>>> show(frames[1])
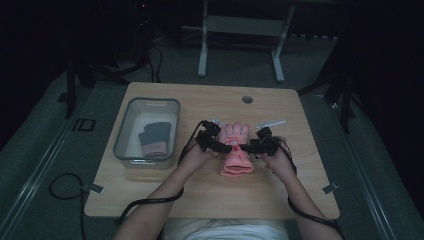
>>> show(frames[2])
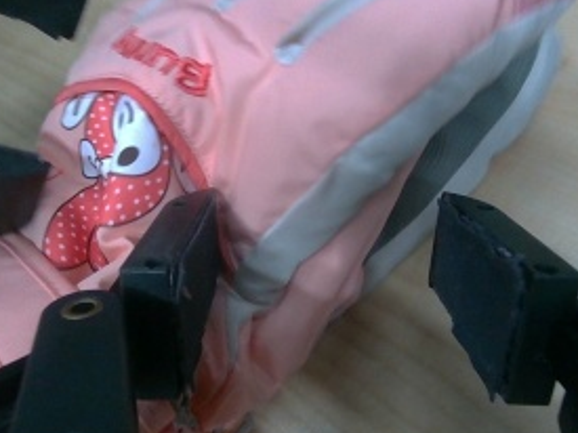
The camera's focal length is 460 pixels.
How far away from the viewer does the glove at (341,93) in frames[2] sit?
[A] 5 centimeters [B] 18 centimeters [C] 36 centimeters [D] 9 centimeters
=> D
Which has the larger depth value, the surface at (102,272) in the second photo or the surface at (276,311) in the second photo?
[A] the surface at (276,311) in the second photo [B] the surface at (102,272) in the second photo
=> A
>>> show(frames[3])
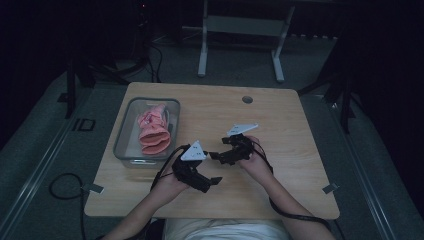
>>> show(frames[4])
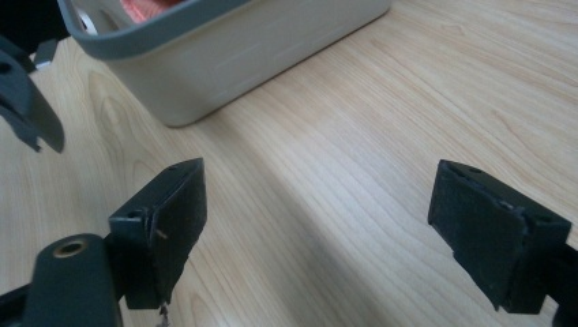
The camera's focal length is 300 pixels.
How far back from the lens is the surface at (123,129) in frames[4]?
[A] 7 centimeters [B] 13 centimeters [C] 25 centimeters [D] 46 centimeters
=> C
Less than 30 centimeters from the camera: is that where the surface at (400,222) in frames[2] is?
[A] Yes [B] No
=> A
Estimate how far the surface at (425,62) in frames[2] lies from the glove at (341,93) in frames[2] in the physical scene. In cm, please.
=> 2 centimeters
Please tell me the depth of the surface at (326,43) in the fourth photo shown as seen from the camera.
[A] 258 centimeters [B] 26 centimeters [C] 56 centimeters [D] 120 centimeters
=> B
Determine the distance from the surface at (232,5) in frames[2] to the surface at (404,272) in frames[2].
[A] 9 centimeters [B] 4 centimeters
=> A
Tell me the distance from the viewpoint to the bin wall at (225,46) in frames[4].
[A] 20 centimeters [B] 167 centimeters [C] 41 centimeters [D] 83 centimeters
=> A
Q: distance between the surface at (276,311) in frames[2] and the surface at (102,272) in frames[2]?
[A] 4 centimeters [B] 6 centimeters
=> A
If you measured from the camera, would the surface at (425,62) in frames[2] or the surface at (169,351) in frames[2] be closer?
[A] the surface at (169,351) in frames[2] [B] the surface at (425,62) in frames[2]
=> A
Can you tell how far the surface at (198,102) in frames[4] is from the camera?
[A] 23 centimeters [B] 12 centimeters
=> A
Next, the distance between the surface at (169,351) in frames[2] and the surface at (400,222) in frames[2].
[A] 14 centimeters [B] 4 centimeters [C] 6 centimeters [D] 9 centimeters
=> D
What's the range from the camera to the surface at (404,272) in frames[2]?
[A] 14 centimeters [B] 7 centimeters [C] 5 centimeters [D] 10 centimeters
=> A
